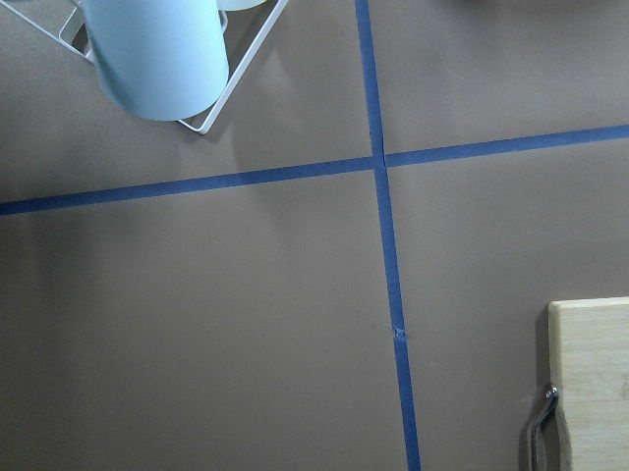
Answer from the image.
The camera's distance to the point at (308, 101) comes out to 0.353 m.
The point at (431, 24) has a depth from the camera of 0.346 m.
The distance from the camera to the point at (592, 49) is 0.341 m.
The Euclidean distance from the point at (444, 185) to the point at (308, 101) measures 0.124 m.
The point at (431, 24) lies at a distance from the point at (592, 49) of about 0.121 m.
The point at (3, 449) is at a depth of 0.377 m.
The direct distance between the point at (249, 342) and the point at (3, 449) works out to 0.227 m.
